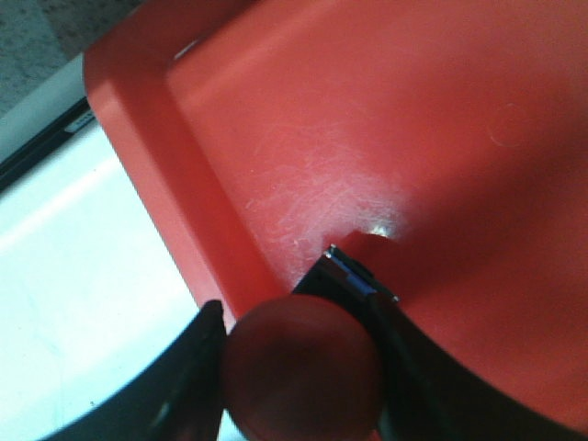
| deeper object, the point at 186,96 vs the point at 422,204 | the point at 186,96 |
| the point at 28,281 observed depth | 24 cm |
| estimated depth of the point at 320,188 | 19 cm |
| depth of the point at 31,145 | 23 cm |
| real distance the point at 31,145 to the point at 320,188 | 15 cm |
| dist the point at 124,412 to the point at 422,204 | 14 cm |
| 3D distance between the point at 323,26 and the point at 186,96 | 7 cm |
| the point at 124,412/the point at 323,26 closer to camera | the point at 124,412 |
